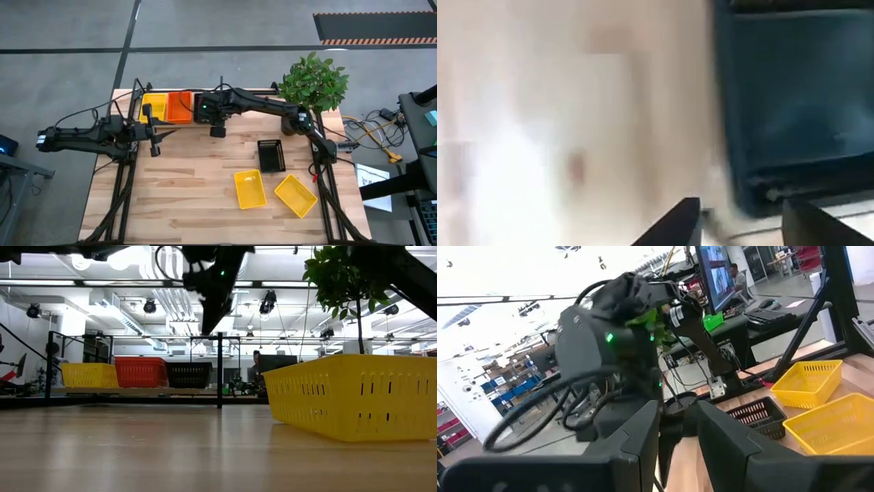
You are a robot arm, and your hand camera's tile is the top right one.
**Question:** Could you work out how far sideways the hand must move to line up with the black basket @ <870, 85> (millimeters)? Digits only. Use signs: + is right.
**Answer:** +92

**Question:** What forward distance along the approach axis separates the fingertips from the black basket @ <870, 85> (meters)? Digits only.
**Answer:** 0.171

